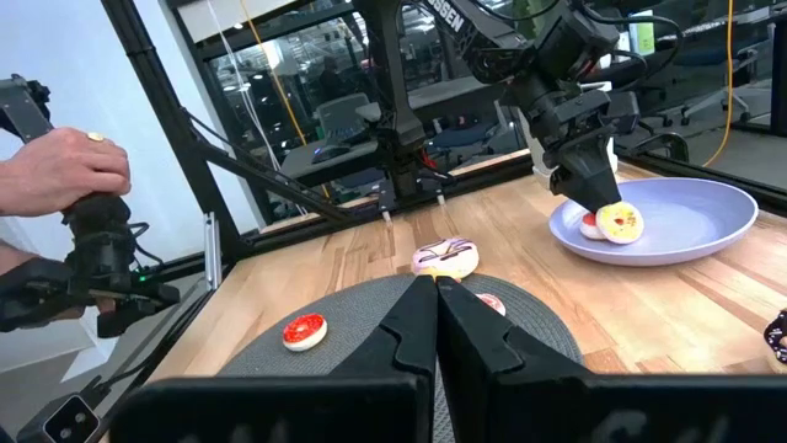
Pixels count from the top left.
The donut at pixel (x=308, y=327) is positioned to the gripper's left.
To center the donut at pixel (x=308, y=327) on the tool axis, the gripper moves 111 millimetres left and 203 millimetres down.
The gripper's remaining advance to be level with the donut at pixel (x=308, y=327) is 270 millimetres.
